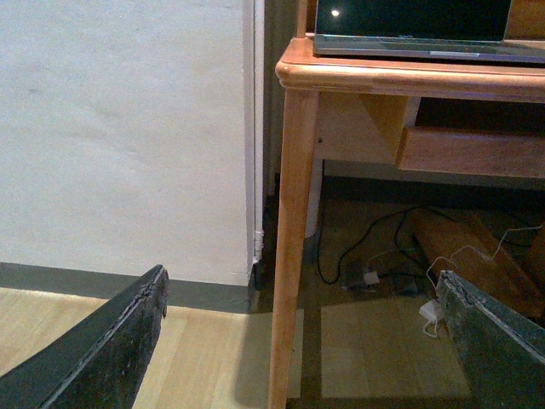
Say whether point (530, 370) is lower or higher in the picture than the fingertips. Lower.
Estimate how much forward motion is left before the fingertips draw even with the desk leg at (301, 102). Roughly 30.7 cm.
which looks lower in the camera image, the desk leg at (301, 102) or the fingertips The fingertips.
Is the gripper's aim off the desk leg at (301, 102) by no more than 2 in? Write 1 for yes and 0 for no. 1
